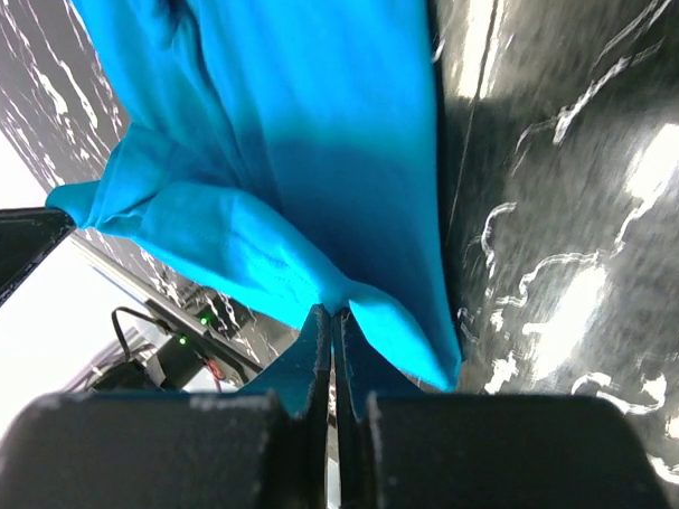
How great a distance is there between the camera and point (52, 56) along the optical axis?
312mm

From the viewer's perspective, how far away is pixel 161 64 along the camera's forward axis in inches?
8.33

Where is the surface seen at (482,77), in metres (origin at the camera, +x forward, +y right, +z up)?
(0.135, 0.044, 0.055)

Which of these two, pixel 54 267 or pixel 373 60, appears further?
pixel 54 267

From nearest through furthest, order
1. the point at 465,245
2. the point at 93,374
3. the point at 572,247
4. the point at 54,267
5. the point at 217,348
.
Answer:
the point at 572,247
the point at 465,245
the point at 217,348
the point at 54,267
the point at 93,374

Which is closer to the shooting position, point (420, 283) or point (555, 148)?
point (555, 148)

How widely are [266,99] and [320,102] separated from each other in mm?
29

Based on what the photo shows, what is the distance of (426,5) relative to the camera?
130 mm

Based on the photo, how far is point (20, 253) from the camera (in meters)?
0.23

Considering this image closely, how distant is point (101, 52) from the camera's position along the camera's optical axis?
0.23m

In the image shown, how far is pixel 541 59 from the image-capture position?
0.12m

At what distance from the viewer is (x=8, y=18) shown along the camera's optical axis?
0.32 meters

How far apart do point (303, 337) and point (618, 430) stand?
0.08m

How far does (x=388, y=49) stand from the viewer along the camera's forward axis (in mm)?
139

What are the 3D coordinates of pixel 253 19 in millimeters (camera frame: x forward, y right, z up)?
(163, -32, 88)

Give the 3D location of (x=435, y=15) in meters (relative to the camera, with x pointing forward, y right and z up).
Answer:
(0.131, 0.029, 0.072)

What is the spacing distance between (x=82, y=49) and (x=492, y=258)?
282 millimetres

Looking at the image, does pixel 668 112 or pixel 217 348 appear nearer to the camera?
pixel 668 112

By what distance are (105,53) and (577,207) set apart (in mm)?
233

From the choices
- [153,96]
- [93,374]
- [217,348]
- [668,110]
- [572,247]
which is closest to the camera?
[668,110]

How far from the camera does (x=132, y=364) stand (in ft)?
1.86

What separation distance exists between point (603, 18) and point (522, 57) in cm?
2.1

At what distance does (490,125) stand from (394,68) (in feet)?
0.12
